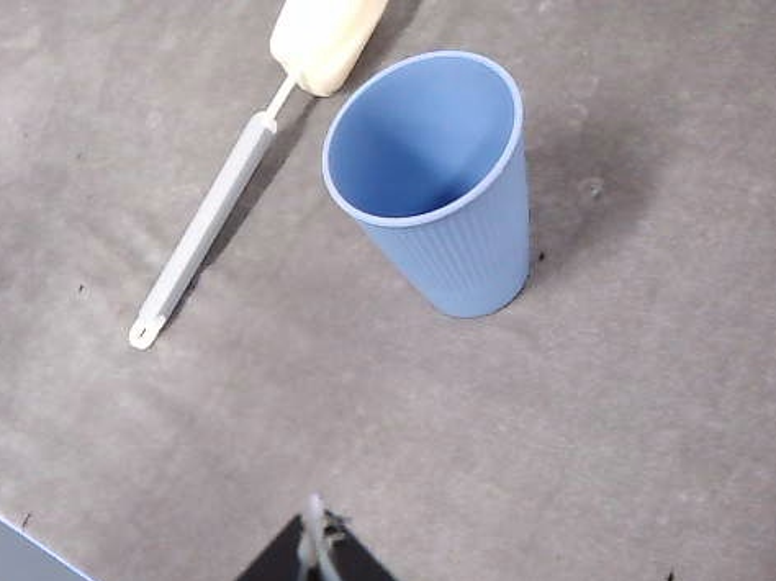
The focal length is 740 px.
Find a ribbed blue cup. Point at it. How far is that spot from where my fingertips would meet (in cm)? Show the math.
Where the fingertips would meet: at (315, 532), depth ≈ 13.4 cm
Ribbed blue cup: at (424, 146), depth ≈ 35.0 cm
Ahead = object depth - fingertip depth = 35.0 - 13.4 = 21.6 cm
Right of the fingertips ≈ 5.2 cm
Down from the fingertips ≈ -14.1 cm
Straight-line distance = √(ahead² + right² + down²) = √(21.6² + 5.2² + (-14.1)²) = 26.3 cm
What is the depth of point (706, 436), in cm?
31.2
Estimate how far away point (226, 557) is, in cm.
38.0
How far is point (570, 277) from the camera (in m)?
0.36
